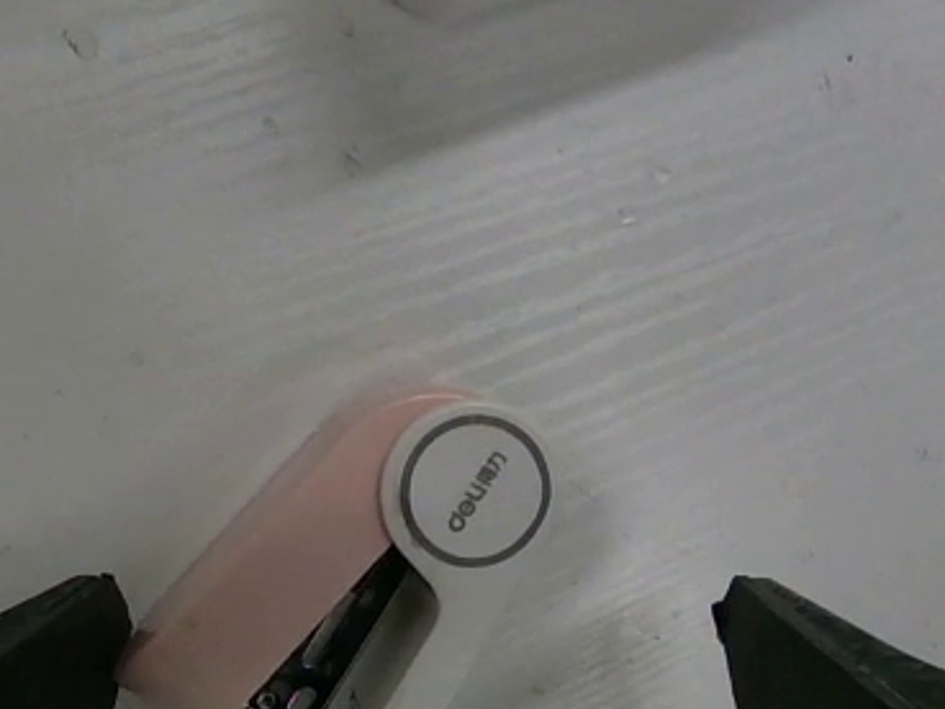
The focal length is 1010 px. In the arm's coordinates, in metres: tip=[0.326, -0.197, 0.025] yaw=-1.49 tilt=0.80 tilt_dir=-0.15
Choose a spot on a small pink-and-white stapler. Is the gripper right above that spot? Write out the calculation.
Small pink-and-white stapler: pixel (340, 604)
Spot straight below the gripper: (422, 599)
Offset right in the picture ≈ -0.012 m
Offset up in the picture ≈ -0.001 m
Picture right, in the arm's axes = (cos(yaw), sin(yaw)) = (cos(-1.49), sin(-1.49)) = (0.081, -0.997)
Picture up, in the arm's axes = (-sin(yaw), cos(yaw)) = (0.997, 0.081)
Move = offset right × picture right + offset up × picture up = -0.012 × (0.081, -0.997) + (-0.001) × (0.997, 0.081) = (-0.002, 0.012) m
Target = tip + move = (0.326, -0.197) + (-0.002, 0.012) = (0.324, -0.185) m
Distance to move = √((-0.002)² + 0.012²) = 0.012 m
Lined up (within 0.02 m)? 0.012 < 0.02, so yes
